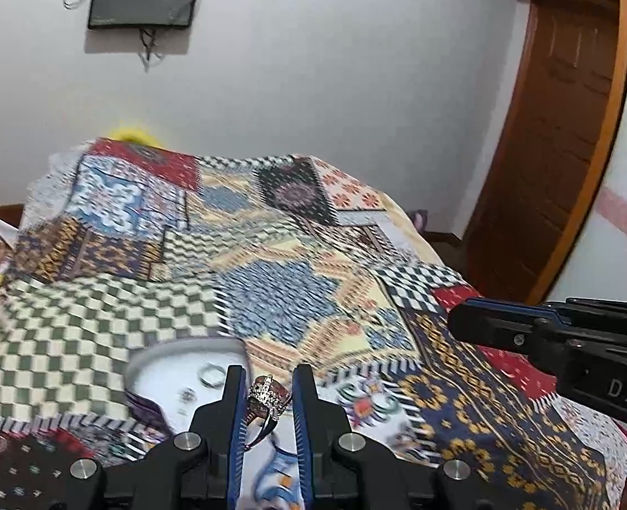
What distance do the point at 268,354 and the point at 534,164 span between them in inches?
77.30

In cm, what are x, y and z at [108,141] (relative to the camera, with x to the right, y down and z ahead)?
(-43.0, -25.8, 61.4)

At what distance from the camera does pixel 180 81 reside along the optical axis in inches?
45.70

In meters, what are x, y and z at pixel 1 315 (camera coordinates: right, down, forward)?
(-0.305, 0.052, 0.229)

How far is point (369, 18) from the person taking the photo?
1.296 metres

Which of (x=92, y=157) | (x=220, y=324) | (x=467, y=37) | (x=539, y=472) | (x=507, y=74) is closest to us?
(x=539, y=472)

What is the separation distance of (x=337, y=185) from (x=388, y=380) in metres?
0.601

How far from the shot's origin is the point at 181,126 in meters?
1.267

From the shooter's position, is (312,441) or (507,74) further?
(507,74)

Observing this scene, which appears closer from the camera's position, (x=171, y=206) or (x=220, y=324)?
(x=220, y=324)

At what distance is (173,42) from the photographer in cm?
106.2

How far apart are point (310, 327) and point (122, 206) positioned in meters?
0.368

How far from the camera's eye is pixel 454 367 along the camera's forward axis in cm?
30.1

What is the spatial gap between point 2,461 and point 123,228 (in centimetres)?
37.3

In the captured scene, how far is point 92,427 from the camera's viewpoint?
0.180 meters

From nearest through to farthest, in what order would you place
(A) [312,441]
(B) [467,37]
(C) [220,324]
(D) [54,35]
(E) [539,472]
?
(A) [312,441] → (E) [539,472] → (C) [220,324] → (D) [54,35] → (B) [467,37]

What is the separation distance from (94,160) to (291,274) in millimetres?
425

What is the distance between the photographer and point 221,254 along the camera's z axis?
0.435 meters

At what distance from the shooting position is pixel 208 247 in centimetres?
47.1

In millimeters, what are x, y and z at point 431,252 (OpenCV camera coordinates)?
(253, -9, 707)

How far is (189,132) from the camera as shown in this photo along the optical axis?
1.294 m

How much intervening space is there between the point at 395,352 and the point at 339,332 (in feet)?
0.177

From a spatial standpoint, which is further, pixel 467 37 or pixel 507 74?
pixel 507 74
